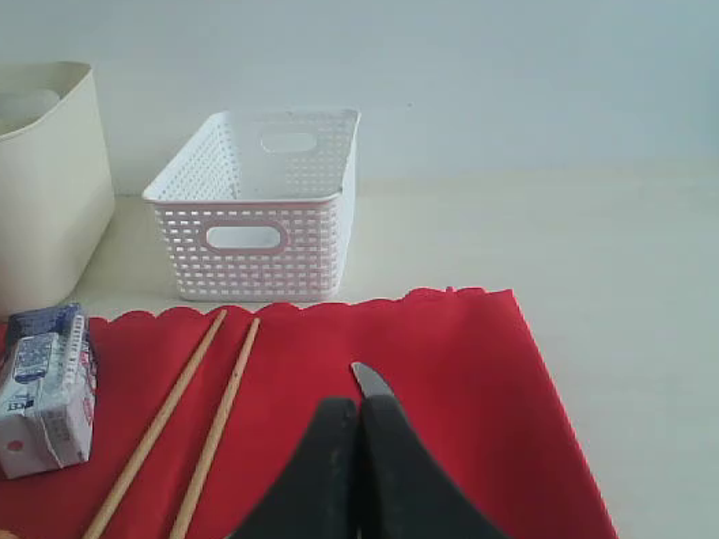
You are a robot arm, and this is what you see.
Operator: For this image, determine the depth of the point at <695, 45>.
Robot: Roughly 0.648 m.
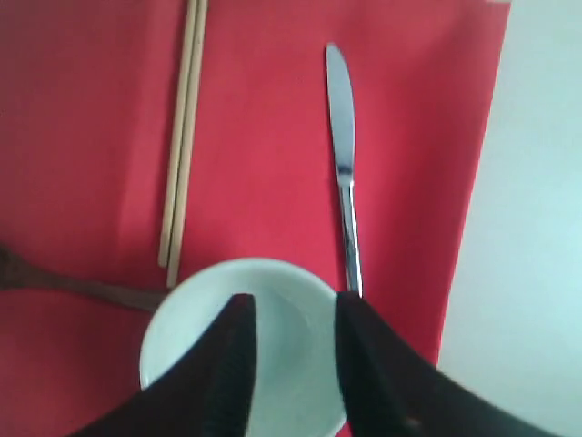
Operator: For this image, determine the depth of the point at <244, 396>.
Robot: Roughly 0.099 m.
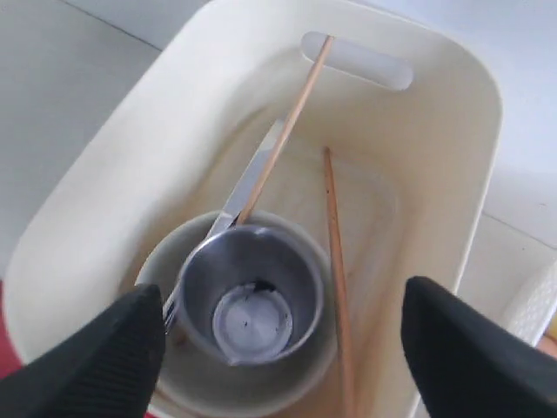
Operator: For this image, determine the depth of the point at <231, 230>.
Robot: Roughly 0.259 m.
